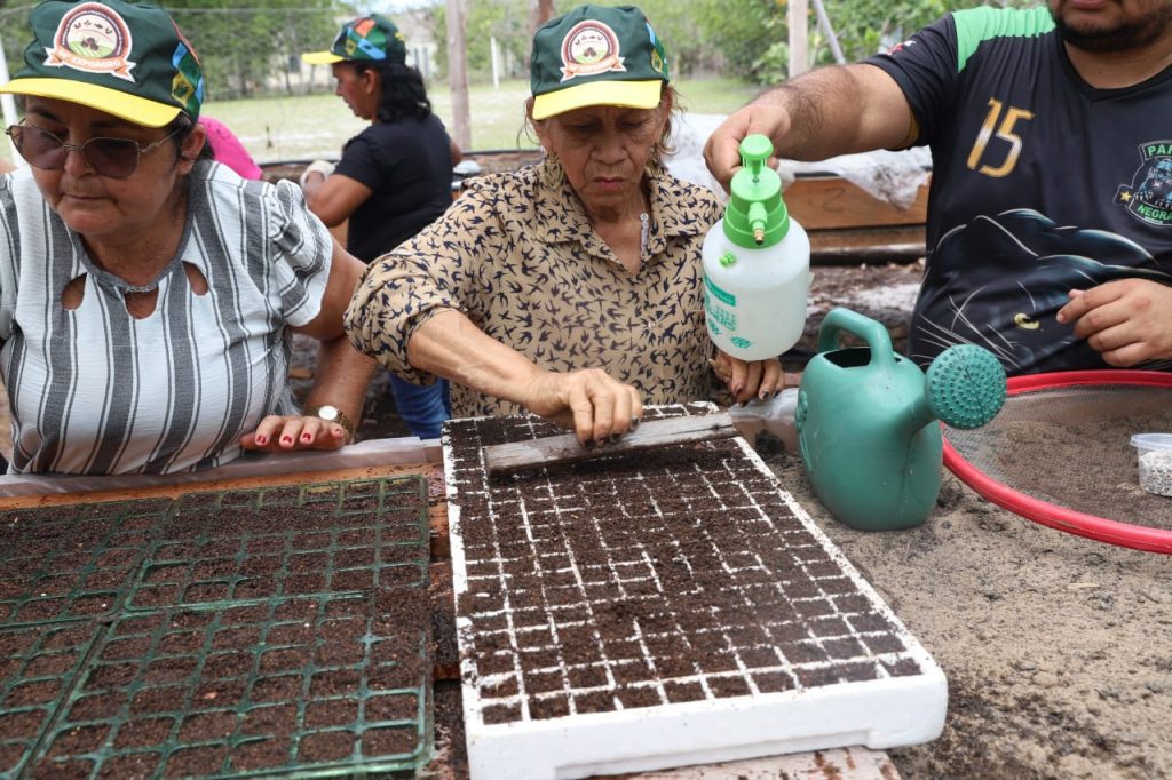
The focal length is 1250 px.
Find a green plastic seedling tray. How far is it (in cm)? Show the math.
Location: (287, 543)
Opposite edges: (140, 570), (426, 525)
Apparent span = sqrt((426 - 140)^2 + (570 - 525)^2) = 290 px
Physical span ≈ 29.2 cm
Distance = focal length * physical span / apparent span = 1250 * 29.2 / 290 = 125.9 cm
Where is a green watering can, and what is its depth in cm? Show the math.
Location: (886, 421)
Opposite edges: (828, 507), (957, 345)
Apparent span = sqrt((957 - 828)^2 + (507 - 345)^2) = 207 px
Physical span ≈ 21.9 cm
Distance = focal length * physical span / apparent span = 1250 * 21.9 / 207 = 132.2 cm
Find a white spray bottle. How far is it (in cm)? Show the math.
Location: (754, 263)
Opposite edges: (754, 359), (758, 135)
Apparent span = sqrt((758 - 754)^2 + (359 - 135)^2) = 224 px
Physical span ≈ 25.5 cm
Distance = focal length * physical span / apparent span = 1250 * 25.5 / 224 = 142.3 cm
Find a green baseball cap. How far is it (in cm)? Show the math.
Location: (363, 42)
Opposite edges: (301, 55), (402, 36)
Apparent span = sqrt((402 - 301)^2 + (55 - 36)^2) = 103 px
Physical span ≈ 23.8 cm
Distance = focal length * physical span / apparent span = 1250 * 23.8 / 103 = 288.8 cm
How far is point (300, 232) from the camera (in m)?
1.63
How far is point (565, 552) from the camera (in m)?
1.17
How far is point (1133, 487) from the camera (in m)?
1.33
